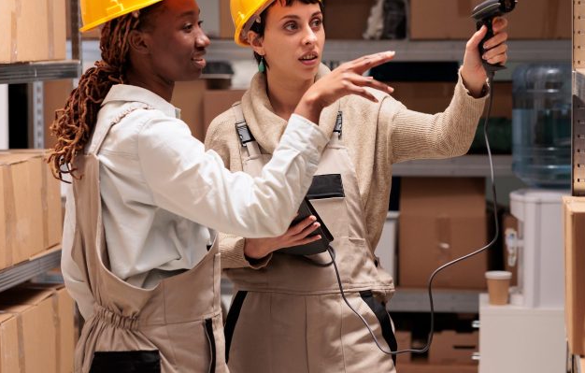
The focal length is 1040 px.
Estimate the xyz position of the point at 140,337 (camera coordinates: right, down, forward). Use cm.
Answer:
(-32, 32, 219)

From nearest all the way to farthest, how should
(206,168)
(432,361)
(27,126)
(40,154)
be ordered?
1. (206,168)
2. (40,154)
3. (432,361)
4. (27,126)

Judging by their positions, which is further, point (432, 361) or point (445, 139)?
point (432, 361)

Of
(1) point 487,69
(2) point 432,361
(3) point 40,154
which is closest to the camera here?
(1) point 487,69

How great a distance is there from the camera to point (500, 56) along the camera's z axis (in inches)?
98.7

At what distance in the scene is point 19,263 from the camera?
3.32 meters

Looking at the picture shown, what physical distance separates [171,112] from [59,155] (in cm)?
26

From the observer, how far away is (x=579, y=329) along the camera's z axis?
203 cm

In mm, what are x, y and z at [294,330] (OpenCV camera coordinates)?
(6, 362, 2609)

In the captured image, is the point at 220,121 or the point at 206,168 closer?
the point at 206,168

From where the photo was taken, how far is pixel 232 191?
210 centimetres

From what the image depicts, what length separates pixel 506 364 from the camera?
12.5 ft

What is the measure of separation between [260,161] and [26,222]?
104 centimetres

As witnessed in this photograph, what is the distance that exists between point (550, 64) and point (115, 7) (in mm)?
2827

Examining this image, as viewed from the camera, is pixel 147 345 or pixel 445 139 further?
pixel 445 139

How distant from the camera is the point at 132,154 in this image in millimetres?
2142

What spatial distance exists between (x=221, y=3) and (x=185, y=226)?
2.43 metres

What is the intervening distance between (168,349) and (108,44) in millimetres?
685

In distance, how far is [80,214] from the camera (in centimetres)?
221

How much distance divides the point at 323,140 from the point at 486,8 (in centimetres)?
60

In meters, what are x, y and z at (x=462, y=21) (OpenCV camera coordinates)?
(0.72, -0.71, 4.40)

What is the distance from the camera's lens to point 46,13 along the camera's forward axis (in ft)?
11.7

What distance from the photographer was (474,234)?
4.43 metres
